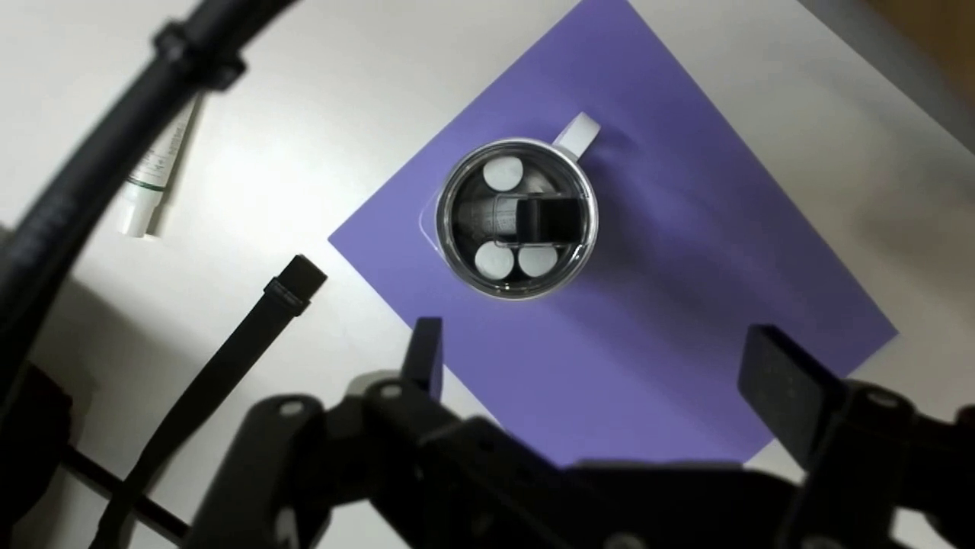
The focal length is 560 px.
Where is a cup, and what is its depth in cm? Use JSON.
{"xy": [475, 208], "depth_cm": 29.9}
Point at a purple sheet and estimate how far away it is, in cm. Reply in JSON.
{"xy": [597, 364], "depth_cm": 40.8}
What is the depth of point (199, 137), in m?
0.38
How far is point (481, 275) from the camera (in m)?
0.31
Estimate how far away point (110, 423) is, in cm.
41.0
